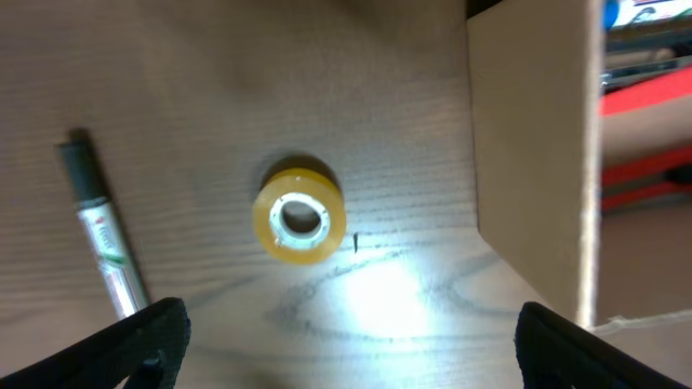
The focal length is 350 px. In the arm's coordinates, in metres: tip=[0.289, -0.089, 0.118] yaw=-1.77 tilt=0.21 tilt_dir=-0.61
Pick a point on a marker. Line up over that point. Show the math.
Marker: at (94, 210)
Where the gripper would land: (331, 203)
Offset right in the picture ~ -0.136 m
Offset up in the picture ~ -0.005 m
Picture right, in the arm's axes = (cos(yaw), sin(yaw)) = (cos(-1.77), sin(-1.77)) = (-0.198, -0.980)
Picture up, in the arm's axes = (-sin(yaw), cos(yaw)) = (0.980, -0.198)
Move = offset right * picture right + offset up * picture up = -0.136 * (-0.198, -0.980) + (-0.005) * (0.980, -0.198) = (0.022, 0.134) m
New position = tip + move = (0.289, -0.089) + (0.022, 0.134) = (0.311, 0.045) m
Length of the move = sqrt(0.022**2 + 0.134**2) = 0.136 m
Lined up before the move (within 0.02 m)? 0.136 >= 0.02, so no
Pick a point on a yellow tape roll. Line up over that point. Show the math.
Yellow tape roll: at (296, 185)
Where the gripper would land: (331, 203)
Offset right in the picture ~ -0.019 m
Offset up in the picture ~ 0.010 m
Picture right, in the arm's axes = (cos(yaw), sin(yaw)) = (cos(-1.77), sin(-1.77)) = (-0.198, -0.980)
Picture up, in the arm's axes = (-sin(yaw), cos(yaw)) = (0.980, -0.198)
Move = offset right * picture right + offset up * picture up = -0.019 * (-0.198, -0.980) + 0.010 * (0.980, -0.198) = (0.014, 0.017) m
New position = tip + move = (0.289, -0.089) + (0.014, 0.017) = (0.303, -0.072) m
Length of the move = sqrt(0.014**2 + 0.017**2) = 0.022 m
Lined up before the move (within 0.02 m)? 0.022 >= 0.02, so no
